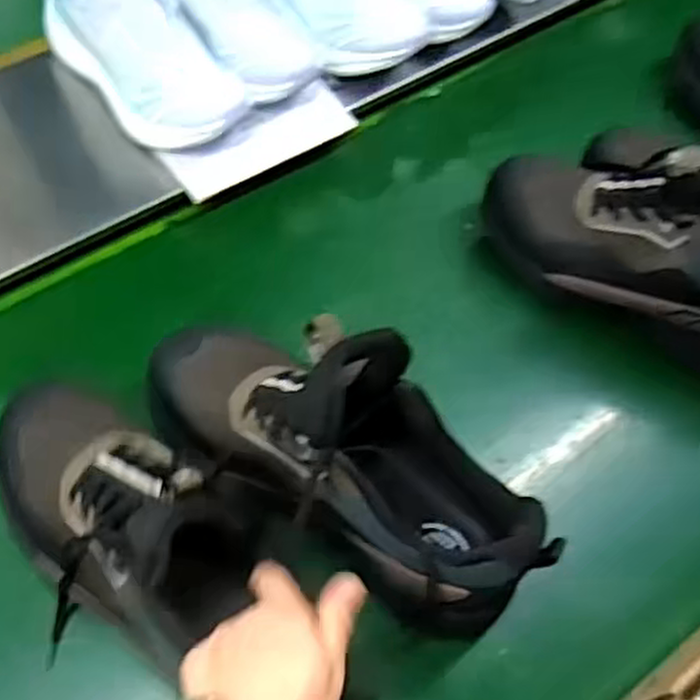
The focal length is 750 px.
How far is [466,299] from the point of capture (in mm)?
752

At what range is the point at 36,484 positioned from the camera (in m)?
0.486

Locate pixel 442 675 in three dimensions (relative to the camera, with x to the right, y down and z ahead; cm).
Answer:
(6.5, 24.1, 53.3)

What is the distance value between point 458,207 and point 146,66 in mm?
330

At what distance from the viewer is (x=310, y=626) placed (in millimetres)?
388

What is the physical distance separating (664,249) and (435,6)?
341 millimetres

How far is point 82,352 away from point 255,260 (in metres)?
0.181

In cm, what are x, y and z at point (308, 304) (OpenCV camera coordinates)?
(-4.4, -3.5, 70.1)

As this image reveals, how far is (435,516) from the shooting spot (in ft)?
1.819

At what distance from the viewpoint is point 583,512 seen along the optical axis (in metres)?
0.732

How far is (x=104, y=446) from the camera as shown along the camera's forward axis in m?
0.490

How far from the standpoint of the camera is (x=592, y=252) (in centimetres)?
70.6

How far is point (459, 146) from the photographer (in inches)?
34.53

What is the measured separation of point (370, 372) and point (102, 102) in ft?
1.420

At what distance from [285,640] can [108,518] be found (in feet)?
0.452

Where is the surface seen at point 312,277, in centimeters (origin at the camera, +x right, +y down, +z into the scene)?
(-4.1, -6.1, 71.7)

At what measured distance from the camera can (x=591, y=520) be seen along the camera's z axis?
731 mm

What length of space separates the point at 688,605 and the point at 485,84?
0.594m
